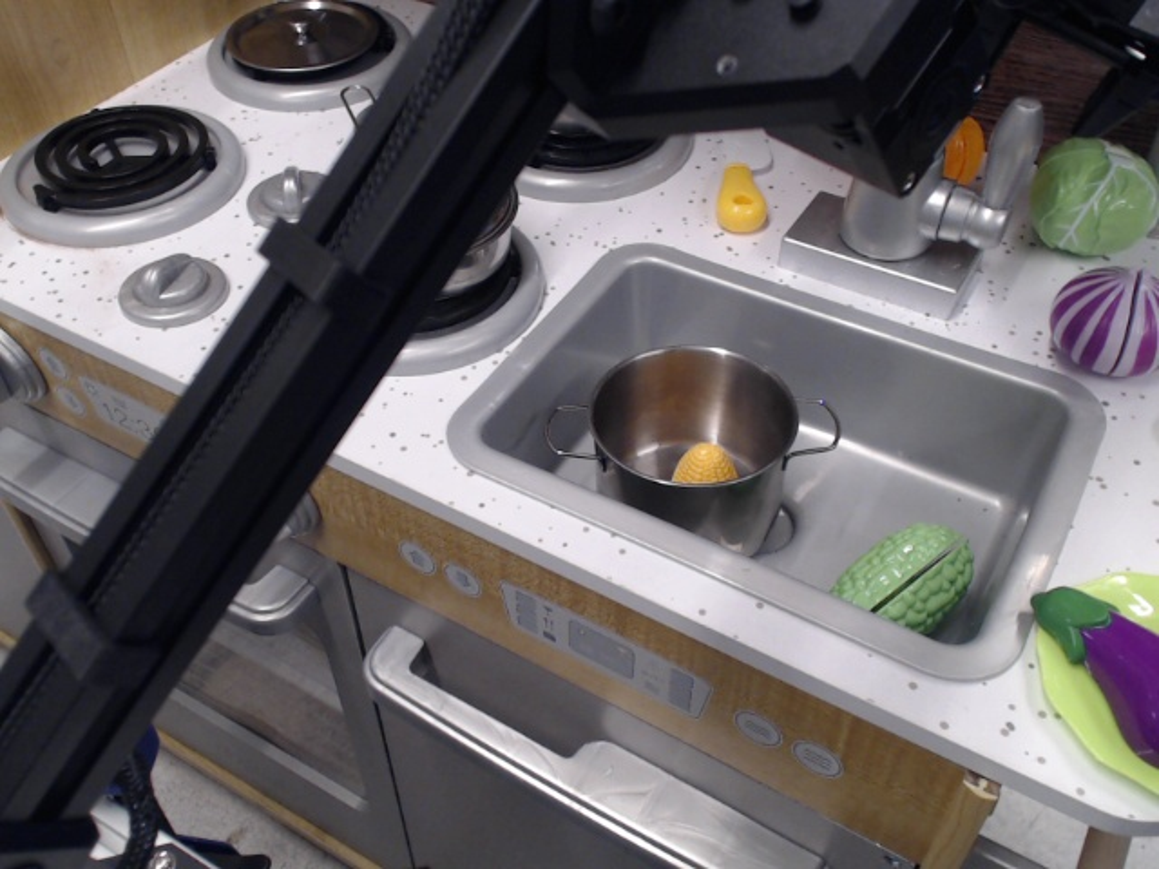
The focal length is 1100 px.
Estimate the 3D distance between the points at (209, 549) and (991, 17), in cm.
41.3
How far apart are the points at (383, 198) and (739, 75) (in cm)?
6.1
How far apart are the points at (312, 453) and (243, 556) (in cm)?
2.2
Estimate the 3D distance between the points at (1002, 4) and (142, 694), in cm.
42.9
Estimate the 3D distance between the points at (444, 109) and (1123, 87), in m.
0.387
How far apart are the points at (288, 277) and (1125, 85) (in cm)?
40.7
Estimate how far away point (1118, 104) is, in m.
0.469
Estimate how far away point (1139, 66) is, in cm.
45.3
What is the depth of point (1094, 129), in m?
0.489
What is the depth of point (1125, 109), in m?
0.469
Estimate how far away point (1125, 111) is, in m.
0.470
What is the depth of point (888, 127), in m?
0.194
